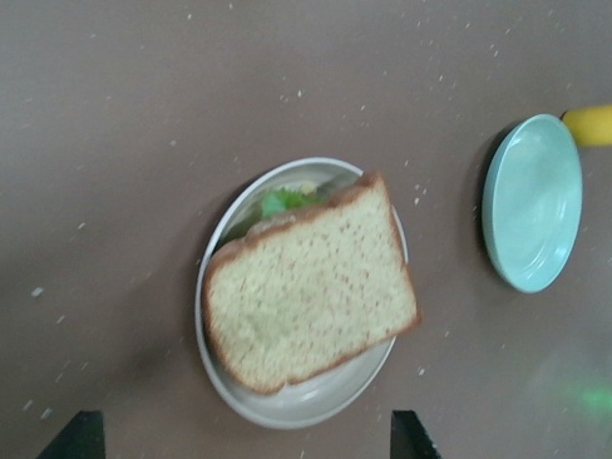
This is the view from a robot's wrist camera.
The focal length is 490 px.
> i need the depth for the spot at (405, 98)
Around 17.3 in.
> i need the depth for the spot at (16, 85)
Around 9.8 in.
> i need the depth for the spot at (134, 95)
Around 11.4 in.
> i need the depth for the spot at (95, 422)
Around 5.5 in.
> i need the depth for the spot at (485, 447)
Around 22.6 in.
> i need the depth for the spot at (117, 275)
Around 11.4 in.
